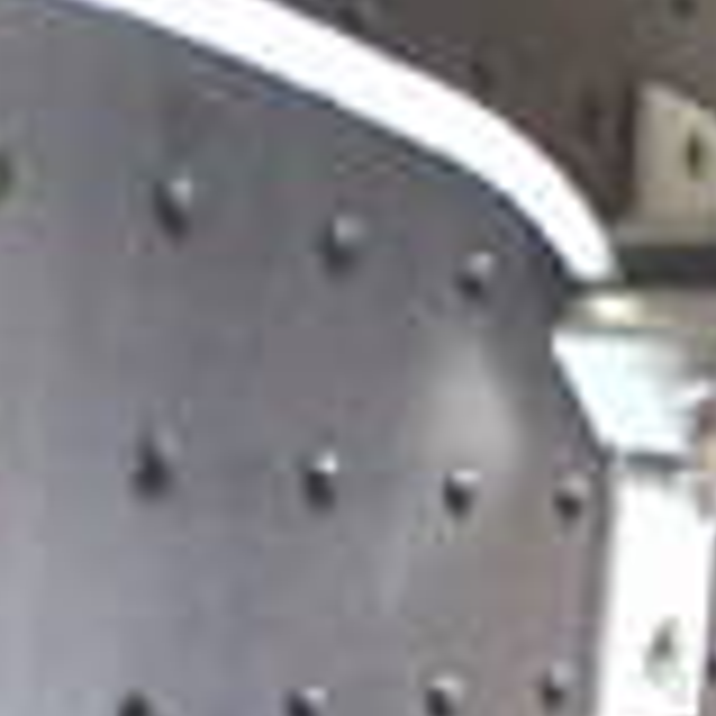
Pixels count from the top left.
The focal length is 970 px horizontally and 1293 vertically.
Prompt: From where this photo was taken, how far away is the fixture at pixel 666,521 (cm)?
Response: 17.0 centimeters

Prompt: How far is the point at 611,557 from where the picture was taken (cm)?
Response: 16.3 centimeters

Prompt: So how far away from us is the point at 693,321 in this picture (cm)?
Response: 12.1 centimeters

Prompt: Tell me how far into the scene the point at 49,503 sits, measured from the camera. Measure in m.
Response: 0.110 meters

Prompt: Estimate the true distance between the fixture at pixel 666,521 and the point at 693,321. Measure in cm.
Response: 5.6 centimeters

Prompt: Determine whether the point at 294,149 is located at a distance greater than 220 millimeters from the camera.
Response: no

